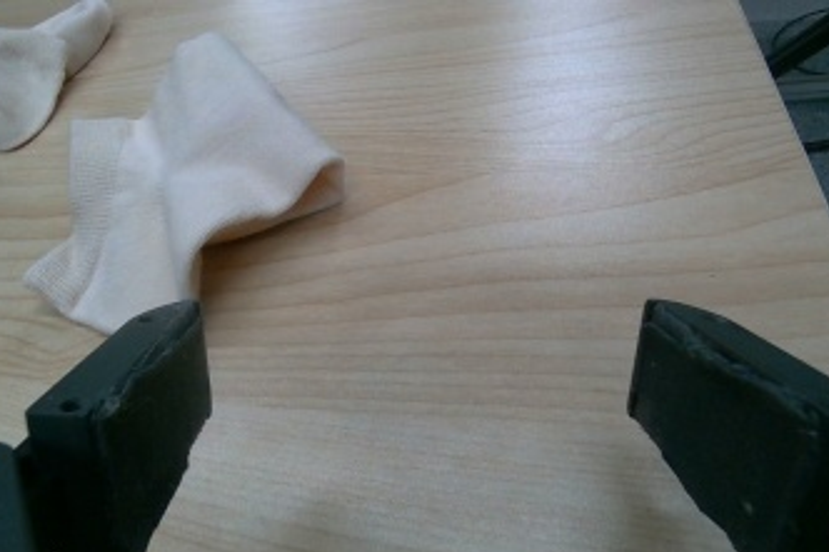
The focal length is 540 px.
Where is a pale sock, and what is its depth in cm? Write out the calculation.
Position in the image: (191, 176)
Opposite edges: (34, 285), (283, 106)
Size in the image = √((283 - 34)² + (285 - 106)²) = 307 px
Physical size ≈ 10.0 cm
Depth = focal length · physical size / size in the image = 540 · 10.0 / 307 = 17.6 cm
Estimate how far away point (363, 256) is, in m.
0.159
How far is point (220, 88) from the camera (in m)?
0.176
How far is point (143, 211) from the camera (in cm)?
17.6
